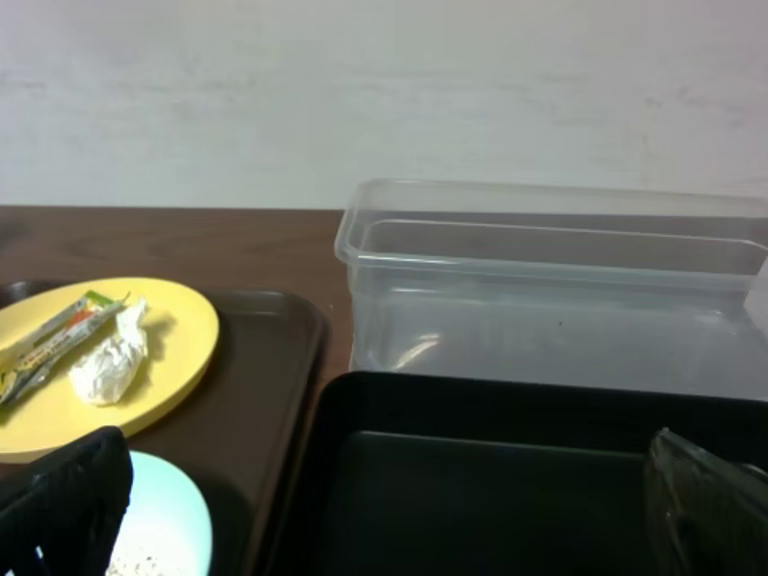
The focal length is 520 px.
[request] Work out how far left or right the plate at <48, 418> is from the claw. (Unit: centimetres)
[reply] left: 20.5 cm
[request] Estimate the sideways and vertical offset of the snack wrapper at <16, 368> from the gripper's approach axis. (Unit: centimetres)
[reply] left: 23.8 cm; down: 11.8 cm
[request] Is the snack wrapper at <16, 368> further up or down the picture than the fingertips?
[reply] up
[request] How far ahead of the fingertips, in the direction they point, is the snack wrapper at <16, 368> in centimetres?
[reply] ~21.0 cm
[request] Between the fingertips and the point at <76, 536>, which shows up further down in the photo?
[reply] the point at <76, 536>
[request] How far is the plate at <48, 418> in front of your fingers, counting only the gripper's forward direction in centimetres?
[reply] ~18.2 cm
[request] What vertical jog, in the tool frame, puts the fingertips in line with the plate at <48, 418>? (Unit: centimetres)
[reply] down: 13.5 cm
